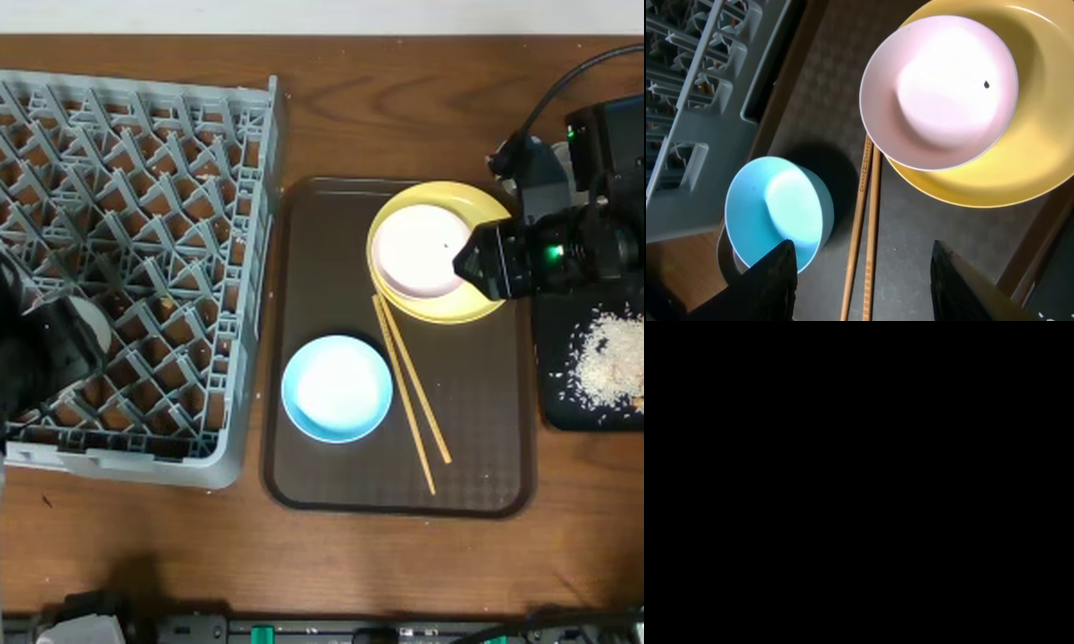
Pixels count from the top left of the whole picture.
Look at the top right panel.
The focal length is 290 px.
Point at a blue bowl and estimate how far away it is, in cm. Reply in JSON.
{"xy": [778, 214], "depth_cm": 33.4}
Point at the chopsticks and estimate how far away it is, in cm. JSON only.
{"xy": [872, 198], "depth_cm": 28.6}
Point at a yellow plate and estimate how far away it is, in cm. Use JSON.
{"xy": [1059, 134], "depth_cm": 22.8}
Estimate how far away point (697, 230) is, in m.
0.34
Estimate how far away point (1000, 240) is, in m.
0.25
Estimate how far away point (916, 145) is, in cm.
26.3
